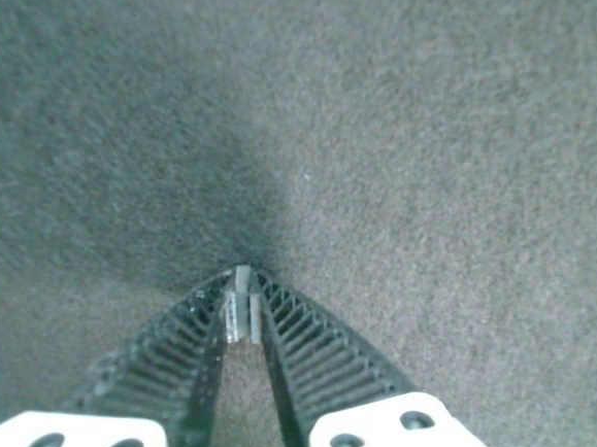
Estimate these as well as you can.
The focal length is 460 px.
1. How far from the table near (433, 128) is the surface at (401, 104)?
around 0.5 in
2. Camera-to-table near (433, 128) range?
around 5.1 in
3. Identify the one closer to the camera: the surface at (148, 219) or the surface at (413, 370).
the surface at (148, 219)
